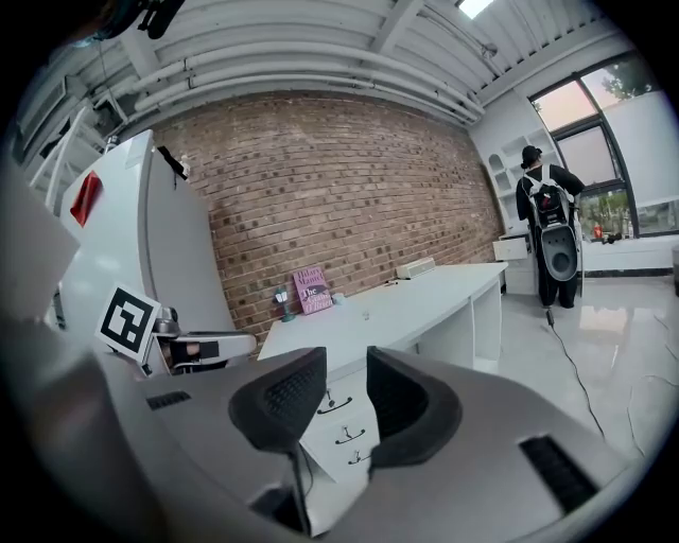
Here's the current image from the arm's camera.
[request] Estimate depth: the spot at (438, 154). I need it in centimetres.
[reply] Approximately 137.3 cm
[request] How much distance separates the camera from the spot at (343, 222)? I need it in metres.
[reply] Approximately 1.009 m
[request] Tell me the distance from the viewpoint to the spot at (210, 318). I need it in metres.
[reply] Approximately 0.522 m
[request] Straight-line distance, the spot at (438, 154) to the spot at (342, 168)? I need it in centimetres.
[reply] Approximately 123.1 cm
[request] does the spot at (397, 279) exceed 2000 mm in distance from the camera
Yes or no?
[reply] No
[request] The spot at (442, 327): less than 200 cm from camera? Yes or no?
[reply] Yes
